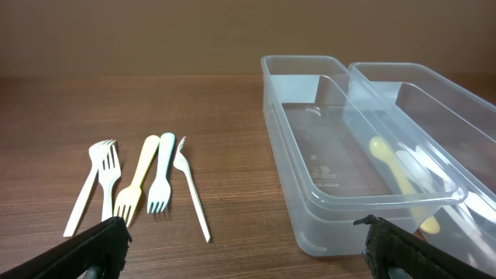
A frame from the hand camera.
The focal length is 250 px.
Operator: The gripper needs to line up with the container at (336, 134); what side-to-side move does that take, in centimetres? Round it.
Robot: right: 15 cm
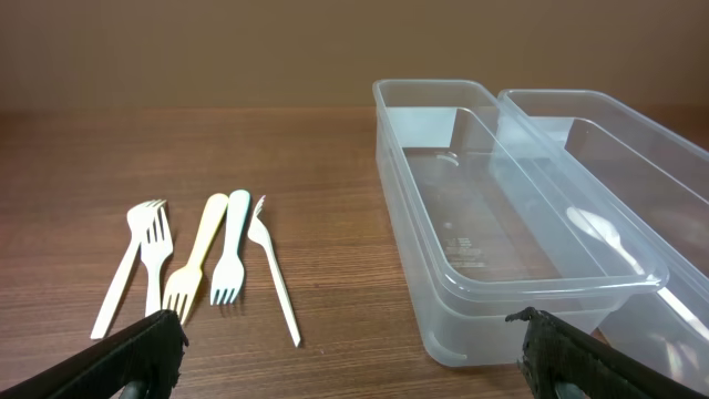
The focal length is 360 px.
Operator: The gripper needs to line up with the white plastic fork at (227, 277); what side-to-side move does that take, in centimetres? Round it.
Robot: left: 11 cm
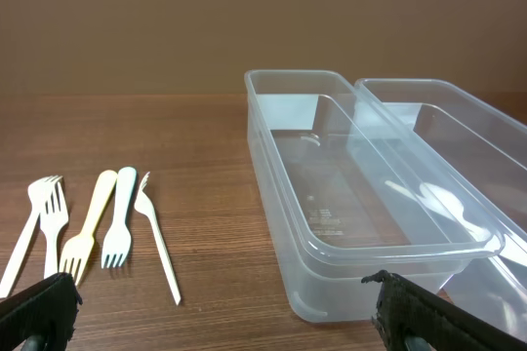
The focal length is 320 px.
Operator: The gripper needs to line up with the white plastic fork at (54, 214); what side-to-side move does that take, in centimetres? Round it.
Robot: left: 18 cm
